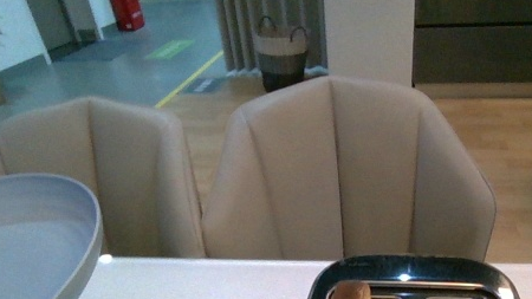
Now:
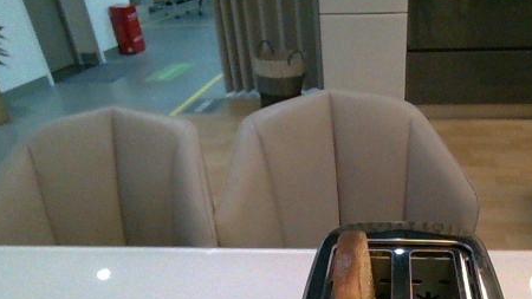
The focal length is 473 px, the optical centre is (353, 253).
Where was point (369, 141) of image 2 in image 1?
[374, 134]
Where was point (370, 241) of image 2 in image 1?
[375, 285]
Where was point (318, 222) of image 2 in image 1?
[318, 225]
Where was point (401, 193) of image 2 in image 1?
[409, 192]
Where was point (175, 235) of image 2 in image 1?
[160, 240]
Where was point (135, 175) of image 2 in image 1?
[116, 174]
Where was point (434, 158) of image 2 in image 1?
[447, 154]
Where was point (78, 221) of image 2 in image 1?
hidden
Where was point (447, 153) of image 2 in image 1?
[461, 148]
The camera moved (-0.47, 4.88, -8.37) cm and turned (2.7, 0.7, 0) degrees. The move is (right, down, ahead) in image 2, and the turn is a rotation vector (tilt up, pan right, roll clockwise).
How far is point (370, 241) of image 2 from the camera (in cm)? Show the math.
Same point in image 1: (375, 285)
Lens distortion: small
Without the rotation = (375, 285) rotated by (-2.7, -0.7, 0) degrees = (369, 307)
Parallax in y = 307 − 241 = 66 px
Pixels from centre = 307 − 253 = 54 px
Depth = (focal length × move down − pixels from centre × move ahead) / parallax = (473 × 4.88 − 54 × (-8.37)) / 66 = (2308.24 − (-451.98)) / 66 = 2760.22 / 66 = 41.8 cm
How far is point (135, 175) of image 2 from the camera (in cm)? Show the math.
Same point in image 1: (116, 174)
Lens distortion: small
Without the rotation = (116, 174) rotated by (-2.7, -0.7, 0) degrees = (110, 196)
Parallax in x = 110 − 135 = -25 px
Pixels from centre = 110 − 353 = -243 px
Depth = (focal length × move right − pixels from centre × move ahead) / parallax = (473 × (-0.47) − (-243) × (-8.37)) / (-25) = (-222.31 − 2033.91) / (-25) = -2256.22 / (-25) = 90.2 cm
